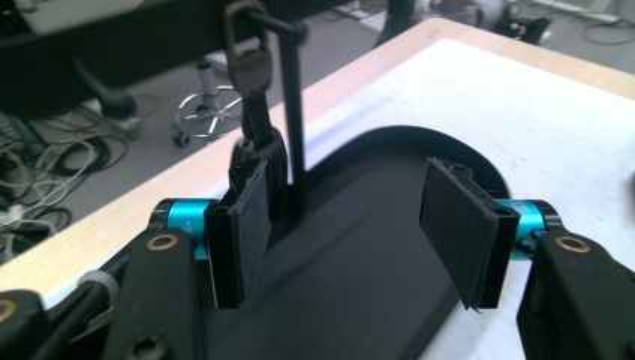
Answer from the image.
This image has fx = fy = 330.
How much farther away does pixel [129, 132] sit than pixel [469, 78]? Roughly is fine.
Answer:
approx. 946 mm
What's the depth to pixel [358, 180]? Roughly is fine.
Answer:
approx. 315 mm
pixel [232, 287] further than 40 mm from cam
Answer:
yes
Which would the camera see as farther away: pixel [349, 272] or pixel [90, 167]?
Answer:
pixel [90, 167]
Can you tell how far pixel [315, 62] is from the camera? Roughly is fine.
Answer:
approx. 1762 mm
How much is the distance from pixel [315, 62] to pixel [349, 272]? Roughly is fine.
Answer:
approx. 1668 mm
